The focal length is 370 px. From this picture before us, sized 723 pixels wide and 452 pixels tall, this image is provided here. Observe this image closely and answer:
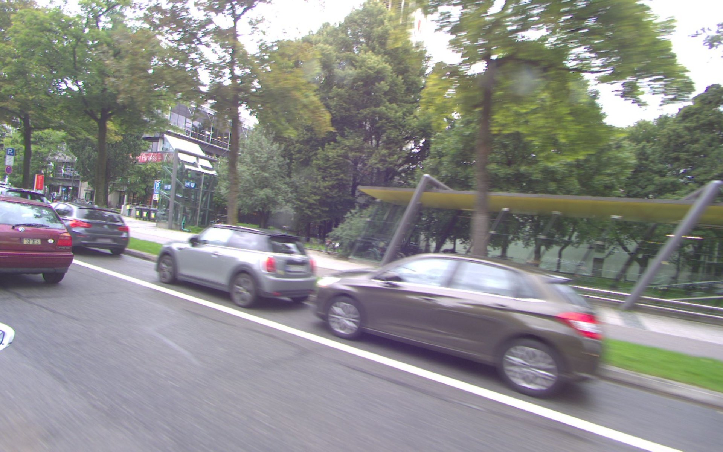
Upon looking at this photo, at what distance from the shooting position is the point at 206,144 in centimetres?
6512

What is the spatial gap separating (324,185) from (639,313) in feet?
67.5

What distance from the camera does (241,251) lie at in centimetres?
698

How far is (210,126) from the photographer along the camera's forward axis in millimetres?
13765

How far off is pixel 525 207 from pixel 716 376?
10531 millimetres

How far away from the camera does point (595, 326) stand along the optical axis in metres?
4.19

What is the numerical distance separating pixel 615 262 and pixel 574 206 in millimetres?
39786

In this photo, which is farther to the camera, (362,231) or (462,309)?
(362,231)

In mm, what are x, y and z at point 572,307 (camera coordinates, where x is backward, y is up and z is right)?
(-4236, -787, 2385)

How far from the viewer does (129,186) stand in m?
49.8

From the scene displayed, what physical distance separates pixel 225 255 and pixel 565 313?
572 cm

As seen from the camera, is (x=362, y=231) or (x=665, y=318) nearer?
(x=665, y=318)

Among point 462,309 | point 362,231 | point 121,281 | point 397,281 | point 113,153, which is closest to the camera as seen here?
point 462,309

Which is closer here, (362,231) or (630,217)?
(630,217)

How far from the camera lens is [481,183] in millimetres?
7625

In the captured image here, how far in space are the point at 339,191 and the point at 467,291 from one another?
991 inches

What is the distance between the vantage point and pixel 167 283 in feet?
26.3

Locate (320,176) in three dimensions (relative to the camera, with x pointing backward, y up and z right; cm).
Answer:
(-2876, 448, -332)

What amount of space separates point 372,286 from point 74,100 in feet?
48.3

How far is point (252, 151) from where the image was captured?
26.7m

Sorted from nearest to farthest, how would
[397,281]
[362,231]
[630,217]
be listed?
[397,281]
[630,217]
[362,231]

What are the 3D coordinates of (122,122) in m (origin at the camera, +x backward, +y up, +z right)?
(-15.97, 4.67, -10.35)

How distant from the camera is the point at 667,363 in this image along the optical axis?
619cm
